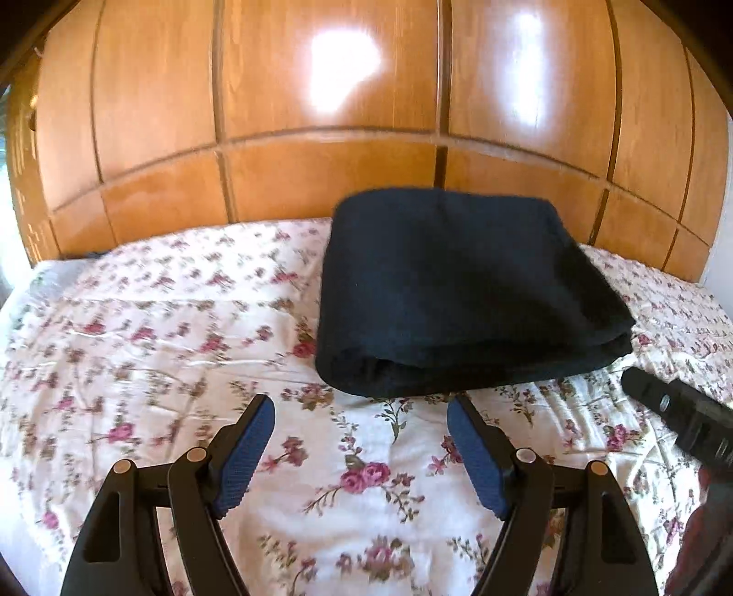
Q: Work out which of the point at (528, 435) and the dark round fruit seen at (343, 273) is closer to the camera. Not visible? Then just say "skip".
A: skip
